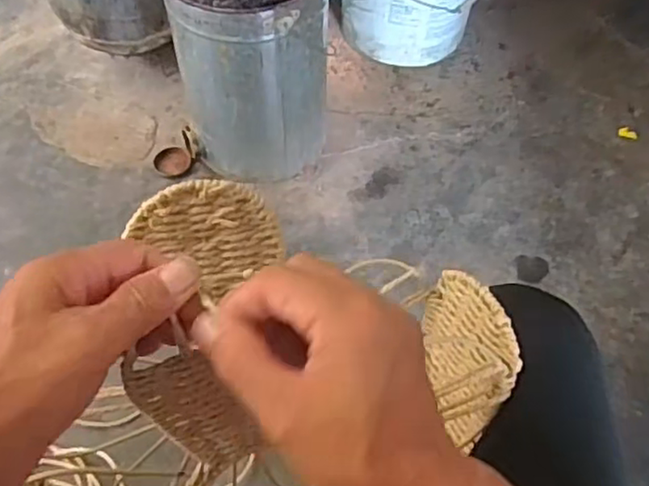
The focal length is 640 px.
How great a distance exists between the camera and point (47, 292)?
29.2 centimetres

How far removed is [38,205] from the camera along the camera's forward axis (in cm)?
109.7

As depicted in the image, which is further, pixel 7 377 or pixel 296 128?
pixel 296 128

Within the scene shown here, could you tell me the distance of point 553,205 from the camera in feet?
3.614

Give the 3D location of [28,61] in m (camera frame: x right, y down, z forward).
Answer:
(-0.596, -0.367, 1.270)

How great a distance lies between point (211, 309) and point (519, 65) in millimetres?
1134

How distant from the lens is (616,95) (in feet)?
4.086

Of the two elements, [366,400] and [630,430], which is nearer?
[366,400]

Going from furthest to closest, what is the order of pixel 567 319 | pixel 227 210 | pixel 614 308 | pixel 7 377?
pixel 614 308, pixel 567 319, pixel 227 210, pixel 7 377

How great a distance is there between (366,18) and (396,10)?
75mm

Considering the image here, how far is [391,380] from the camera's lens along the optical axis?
285mm

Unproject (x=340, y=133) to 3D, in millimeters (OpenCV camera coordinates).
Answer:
(30, -206, 1182)

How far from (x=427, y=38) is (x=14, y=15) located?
35.51 inches

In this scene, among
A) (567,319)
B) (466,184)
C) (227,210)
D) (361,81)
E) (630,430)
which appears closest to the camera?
(227,210)

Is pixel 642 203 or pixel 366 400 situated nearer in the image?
pixel 366 400

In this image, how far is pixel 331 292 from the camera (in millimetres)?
292

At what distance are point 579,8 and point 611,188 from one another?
47.8cm

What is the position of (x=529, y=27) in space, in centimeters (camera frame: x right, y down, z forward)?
(43.8, -46.3, 133.2)

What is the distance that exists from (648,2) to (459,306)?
3.911 ft

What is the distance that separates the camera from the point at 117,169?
1.133m

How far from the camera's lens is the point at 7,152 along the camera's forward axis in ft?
3.772

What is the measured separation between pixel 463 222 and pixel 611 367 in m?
0.317

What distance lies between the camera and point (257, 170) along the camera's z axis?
1105mm
